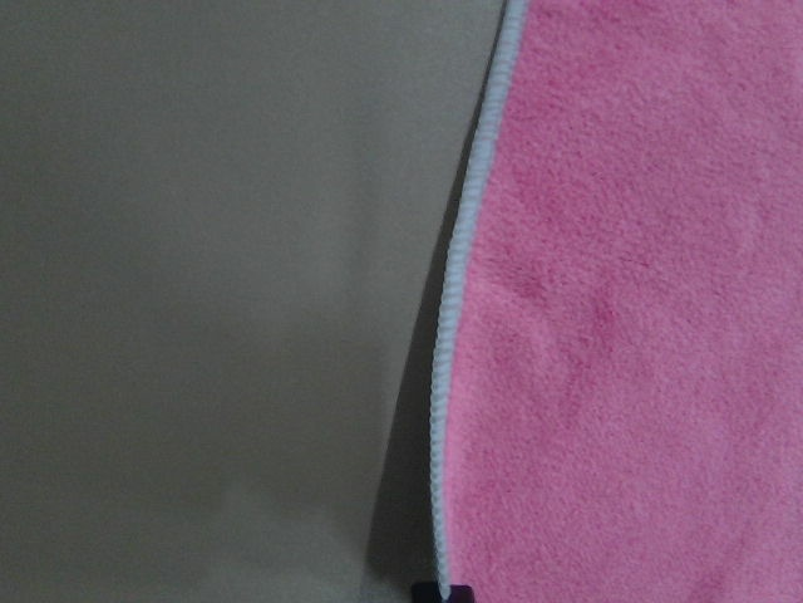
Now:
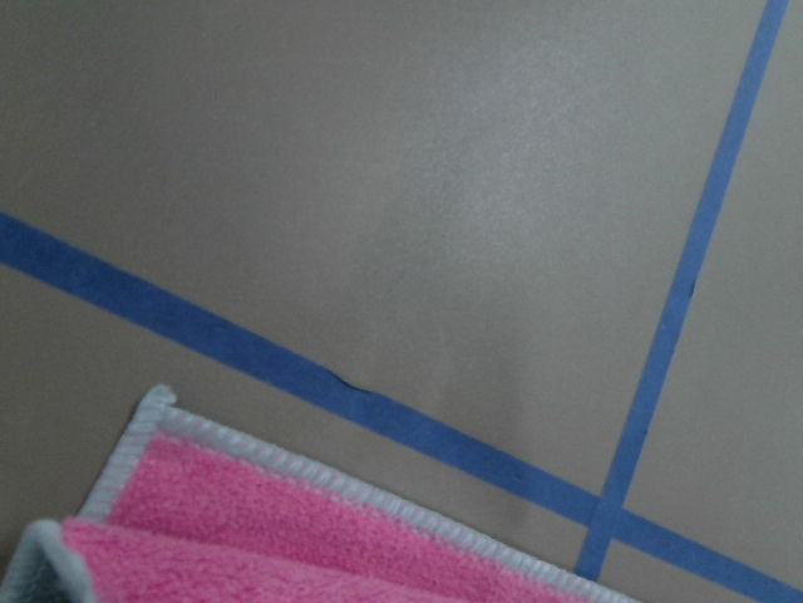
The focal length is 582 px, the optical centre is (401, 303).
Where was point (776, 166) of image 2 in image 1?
out of view
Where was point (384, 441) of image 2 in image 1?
out of view
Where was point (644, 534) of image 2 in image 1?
out of view
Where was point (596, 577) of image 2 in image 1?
out of view
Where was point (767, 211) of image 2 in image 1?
out of view
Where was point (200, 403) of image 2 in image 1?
out of view
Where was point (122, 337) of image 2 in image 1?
out of view
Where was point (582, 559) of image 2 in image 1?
out of view
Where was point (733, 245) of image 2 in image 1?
out of view
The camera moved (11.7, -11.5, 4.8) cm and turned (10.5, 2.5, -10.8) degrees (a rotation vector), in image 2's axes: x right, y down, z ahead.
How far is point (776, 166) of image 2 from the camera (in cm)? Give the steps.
In image 1: out of view, so can't triangulate
Estimated depth: about 22.3 cm
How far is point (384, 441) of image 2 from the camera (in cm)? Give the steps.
In image 1: out of view, so can't triangulate
Estimated depth: about 16.3 cm
